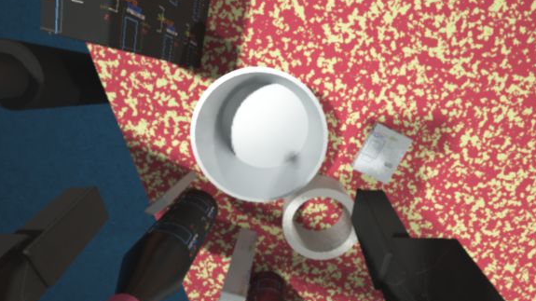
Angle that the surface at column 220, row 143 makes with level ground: 79°
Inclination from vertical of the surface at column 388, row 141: 90°
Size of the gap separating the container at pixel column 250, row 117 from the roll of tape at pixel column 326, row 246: 2.1cm
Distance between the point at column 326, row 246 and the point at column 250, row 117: 19.7cm
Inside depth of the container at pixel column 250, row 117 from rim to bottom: 7.9cm
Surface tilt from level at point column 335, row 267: 0°
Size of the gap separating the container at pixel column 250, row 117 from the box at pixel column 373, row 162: 6.6cm
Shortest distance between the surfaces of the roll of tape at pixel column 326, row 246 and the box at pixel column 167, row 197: 12.7cm
